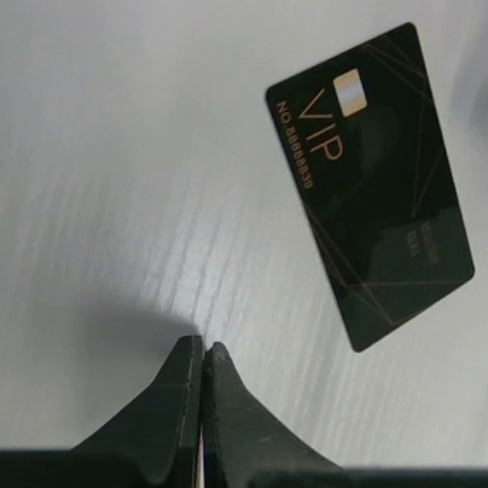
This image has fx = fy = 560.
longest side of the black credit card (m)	0.08
